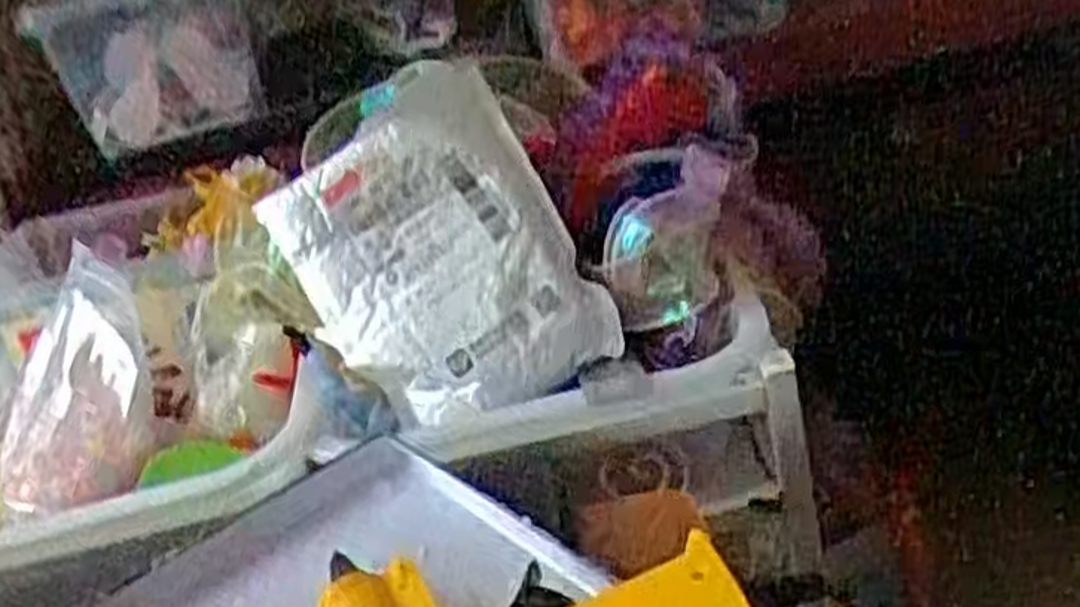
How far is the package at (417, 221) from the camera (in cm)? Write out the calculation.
Endpoints: (372, 90), (547, 393)
Actual size ≈ 18.2 cm
Size in pixels = √((547 − 372)² + (393 − 90)²) = 350 px
Focal length ≈ 1150 px
Distance = focal length × actual size / size in pixels = 1150 × 18.2 / 350 = 59.8 cm
